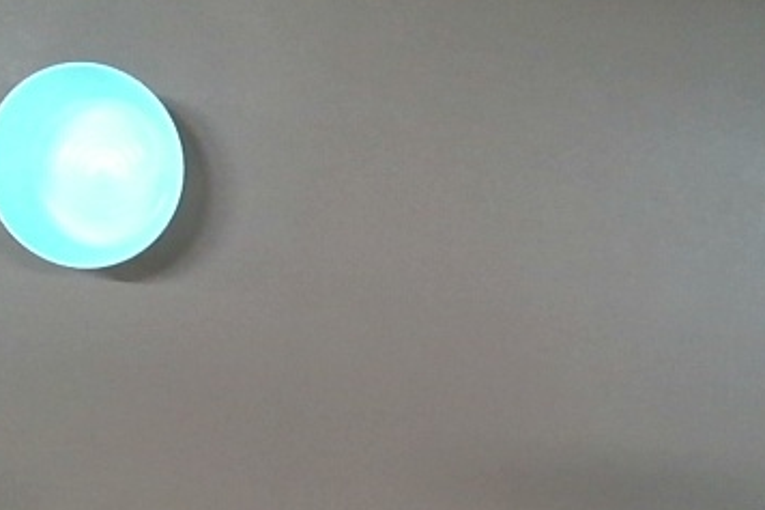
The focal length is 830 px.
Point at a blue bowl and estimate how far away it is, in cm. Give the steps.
Pixel: (82, 140)
Endpoints: (83, 63), (83, 267)
Apparent size = 267 - 63 = 204 px
True size ≈ 12.1 cm
Depth = focal length · true size / apparent size = 830 · 12.1 / 204 = 49.2 cm
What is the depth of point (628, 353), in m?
0.547
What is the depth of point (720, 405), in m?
0.551
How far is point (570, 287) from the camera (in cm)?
54.2
